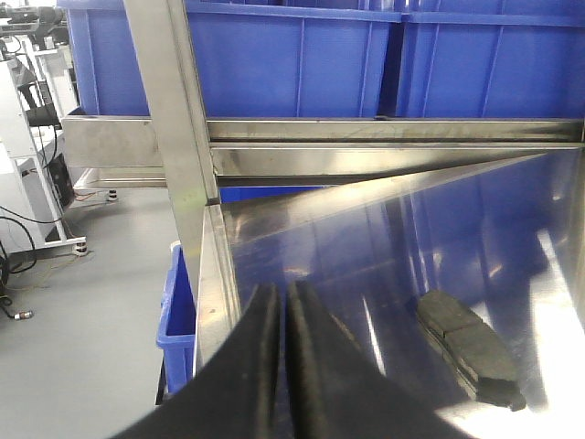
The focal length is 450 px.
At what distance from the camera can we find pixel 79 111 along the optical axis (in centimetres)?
65.6

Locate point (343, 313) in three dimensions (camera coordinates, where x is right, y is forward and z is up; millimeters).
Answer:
(50, 373, -91)

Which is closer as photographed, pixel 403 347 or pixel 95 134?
pixel 403 347

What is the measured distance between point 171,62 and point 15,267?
2167mm

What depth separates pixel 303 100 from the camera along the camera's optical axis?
69.6 centimetres

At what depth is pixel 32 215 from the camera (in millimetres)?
2220

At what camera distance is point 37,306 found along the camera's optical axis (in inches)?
78.51

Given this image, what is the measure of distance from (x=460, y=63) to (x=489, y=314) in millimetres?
462

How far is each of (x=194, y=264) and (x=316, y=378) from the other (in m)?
0.609

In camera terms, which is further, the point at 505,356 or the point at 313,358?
the point at 505,356

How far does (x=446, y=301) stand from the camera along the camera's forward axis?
0.369 metres

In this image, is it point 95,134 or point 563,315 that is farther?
point 95,134

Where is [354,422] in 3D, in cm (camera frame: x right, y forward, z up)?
(1.0, 6.1, -2.9)

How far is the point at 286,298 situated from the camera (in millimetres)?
111

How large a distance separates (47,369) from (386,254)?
1.597 metres

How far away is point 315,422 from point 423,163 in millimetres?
645

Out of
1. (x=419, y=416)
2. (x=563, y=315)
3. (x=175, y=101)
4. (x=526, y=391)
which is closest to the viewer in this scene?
(x=419, y=416)

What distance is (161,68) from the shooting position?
1.865ft

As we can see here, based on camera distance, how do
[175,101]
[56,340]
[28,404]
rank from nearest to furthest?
[175,101] → [28,404] → [56,340]

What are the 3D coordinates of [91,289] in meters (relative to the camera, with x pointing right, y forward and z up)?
(-0.870, 2.084, -0.395)

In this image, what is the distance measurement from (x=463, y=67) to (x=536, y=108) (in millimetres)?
149

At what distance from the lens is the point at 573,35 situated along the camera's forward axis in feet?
2.265

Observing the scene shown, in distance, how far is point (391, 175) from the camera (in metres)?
0.666
